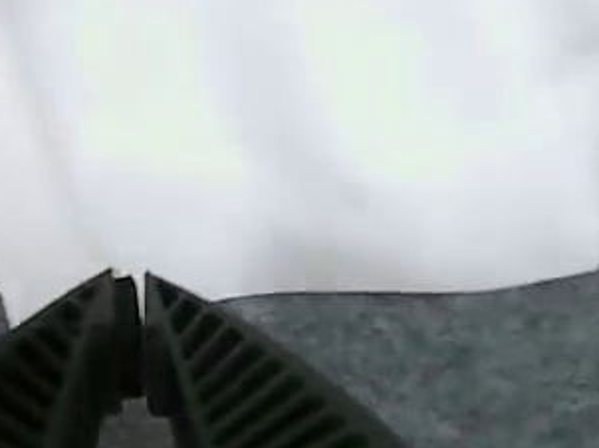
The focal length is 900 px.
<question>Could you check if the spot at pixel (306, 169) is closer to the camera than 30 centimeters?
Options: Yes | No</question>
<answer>Yes</answer>
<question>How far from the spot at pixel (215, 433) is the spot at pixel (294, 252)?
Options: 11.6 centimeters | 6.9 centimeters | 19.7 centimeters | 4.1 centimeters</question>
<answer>6.9 centimeters</answer>
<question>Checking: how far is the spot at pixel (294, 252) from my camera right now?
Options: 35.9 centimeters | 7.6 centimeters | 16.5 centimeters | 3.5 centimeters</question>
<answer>16.5 centimeters</answer>
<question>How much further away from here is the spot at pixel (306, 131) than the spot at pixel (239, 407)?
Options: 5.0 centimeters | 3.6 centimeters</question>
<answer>5.0 centimeters</answer>
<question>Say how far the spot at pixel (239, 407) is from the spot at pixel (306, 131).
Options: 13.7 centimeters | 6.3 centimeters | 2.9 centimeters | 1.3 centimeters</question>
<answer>6.3 centimeters</answer>
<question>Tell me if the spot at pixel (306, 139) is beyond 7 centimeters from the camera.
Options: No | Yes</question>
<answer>Yes</answer>
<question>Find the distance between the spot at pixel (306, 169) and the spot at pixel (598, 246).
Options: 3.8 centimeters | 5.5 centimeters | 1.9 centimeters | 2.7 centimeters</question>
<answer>5.5 centimeters</answer>
